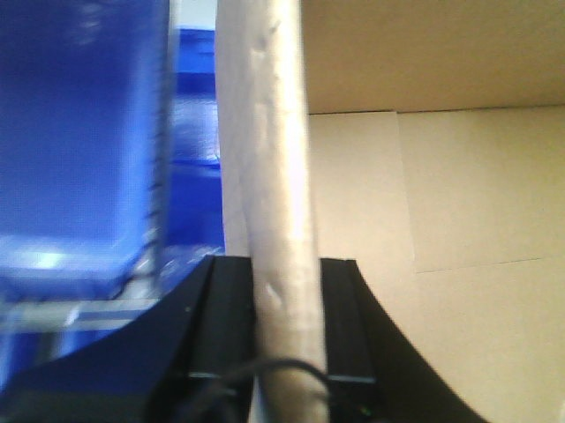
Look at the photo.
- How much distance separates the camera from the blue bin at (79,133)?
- 0.510 meters
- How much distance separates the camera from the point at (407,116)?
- 0.358 meters
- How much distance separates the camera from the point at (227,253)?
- 0.171 meters
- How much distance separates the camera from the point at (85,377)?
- 0.062 meters
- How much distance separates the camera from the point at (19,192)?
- 0.471 meters
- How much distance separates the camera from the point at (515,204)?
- 0.360 meters
